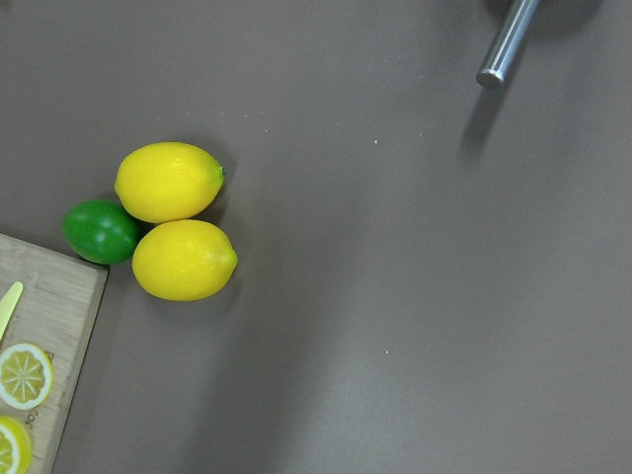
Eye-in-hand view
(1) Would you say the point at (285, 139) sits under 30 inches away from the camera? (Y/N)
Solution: Y
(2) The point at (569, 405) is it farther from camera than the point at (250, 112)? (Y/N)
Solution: N
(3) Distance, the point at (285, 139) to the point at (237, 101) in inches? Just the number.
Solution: 2.3
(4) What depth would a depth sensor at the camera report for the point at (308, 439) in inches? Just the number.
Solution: 15.0
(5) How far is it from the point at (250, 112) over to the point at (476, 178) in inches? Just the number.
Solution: 8.1
